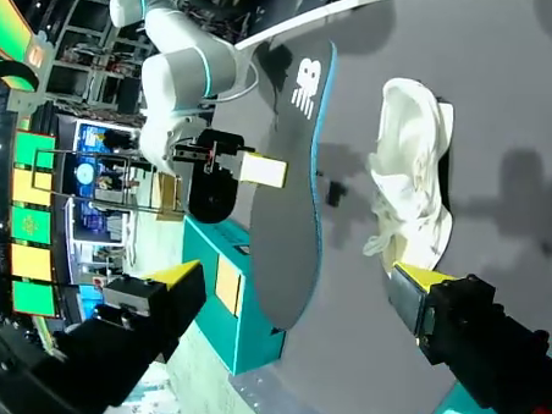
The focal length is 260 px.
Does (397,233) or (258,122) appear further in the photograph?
(258,122)

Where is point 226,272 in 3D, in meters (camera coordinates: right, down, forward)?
(-0.162, 0.215, 0.812)

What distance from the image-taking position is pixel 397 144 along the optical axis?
328 millimetres

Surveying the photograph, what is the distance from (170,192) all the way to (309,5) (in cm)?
245.3

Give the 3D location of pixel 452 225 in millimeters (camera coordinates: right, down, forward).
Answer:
(251, 34, 310)

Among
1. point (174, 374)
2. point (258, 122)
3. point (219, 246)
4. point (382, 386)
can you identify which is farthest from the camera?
point (174, 374)

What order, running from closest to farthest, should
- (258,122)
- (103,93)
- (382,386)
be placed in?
(382,386), (258,122), (103,93)

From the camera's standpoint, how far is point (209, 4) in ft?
6.576

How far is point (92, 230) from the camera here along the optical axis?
553.4 centimetres

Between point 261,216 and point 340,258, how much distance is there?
284 mm

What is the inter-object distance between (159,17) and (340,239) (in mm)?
595

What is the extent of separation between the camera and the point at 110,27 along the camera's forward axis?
1433 mm

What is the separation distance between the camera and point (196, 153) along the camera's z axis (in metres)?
0.262

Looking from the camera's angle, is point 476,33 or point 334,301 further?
point 334,301

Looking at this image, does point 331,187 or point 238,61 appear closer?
point 238,61

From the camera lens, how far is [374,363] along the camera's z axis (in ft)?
1.306

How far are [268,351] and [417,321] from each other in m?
0.590

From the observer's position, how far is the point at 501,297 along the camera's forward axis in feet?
0.790

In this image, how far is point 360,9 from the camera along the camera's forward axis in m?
0.429

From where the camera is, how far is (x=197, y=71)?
35.7cm

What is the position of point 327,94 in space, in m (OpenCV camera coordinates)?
(0.039, -0.086, 0.182)

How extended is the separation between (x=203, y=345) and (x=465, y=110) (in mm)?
3553
